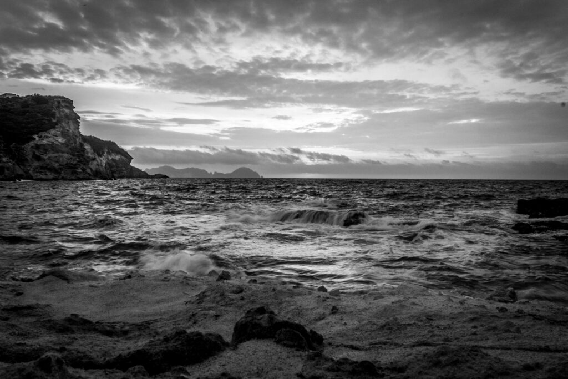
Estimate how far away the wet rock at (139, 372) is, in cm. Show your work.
Edges: (126, 372), (147, 372)
Real size ~ 16.7 cm
Size in pixels = 147 - 126 = 21 px
Focal length ~ 330 px
Depth = focal length * real size / size in pixels = 330 * 16.7 / 21 = 262.4 cm
